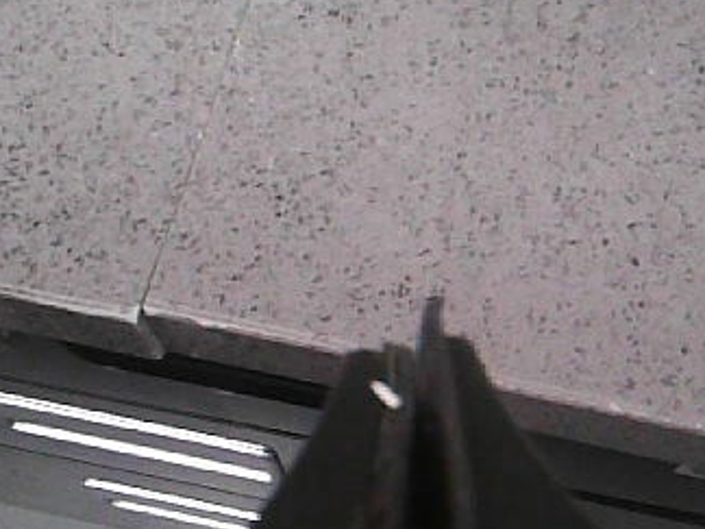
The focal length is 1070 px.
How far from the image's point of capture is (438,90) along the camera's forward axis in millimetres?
337

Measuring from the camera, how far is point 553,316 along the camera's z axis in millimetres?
308

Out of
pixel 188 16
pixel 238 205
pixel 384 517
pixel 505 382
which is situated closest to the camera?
pixel 384 517

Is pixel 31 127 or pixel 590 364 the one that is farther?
pixel 31 127

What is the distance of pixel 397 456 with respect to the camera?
0.09 meters

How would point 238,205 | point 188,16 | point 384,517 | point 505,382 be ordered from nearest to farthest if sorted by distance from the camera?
point 384,517
point 505,382
point 238,205
point 188,16

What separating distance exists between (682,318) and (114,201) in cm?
17.0

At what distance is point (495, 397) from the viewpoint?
102 millimetres

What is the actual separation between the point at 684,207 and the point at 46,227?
0.19 meters

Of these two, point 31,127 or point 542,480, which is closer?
point 542,480

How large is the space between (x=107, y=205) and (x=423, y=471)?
0.798ft

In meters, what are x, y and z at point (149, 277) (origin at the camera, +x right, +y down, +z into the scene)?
(-0.059, 0.003, 0.317)

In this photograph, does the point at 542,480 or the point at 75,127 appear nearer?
the point at 542,480

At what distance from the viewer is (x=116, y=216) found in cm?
32.5

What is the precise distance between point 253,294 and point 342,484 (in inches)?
8.98

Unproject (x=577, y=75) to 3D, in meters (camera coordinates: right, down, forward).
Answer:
(0.072, -0.060, 0.337)

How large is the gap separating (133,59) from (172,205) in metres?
0.06

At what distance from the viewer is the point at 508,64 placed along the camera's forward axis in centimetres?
33.9

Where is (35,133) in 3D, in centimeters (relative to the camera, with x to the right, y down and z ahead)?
(-9.9, -4.1, 33.6)

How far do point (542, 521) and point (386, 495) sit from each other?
0.01 meters

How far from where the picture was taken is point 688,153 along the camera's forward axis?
32.5 cm

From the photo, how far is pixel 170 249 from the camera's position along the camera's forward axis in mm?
320

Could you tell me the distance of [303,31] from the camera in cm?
34.7
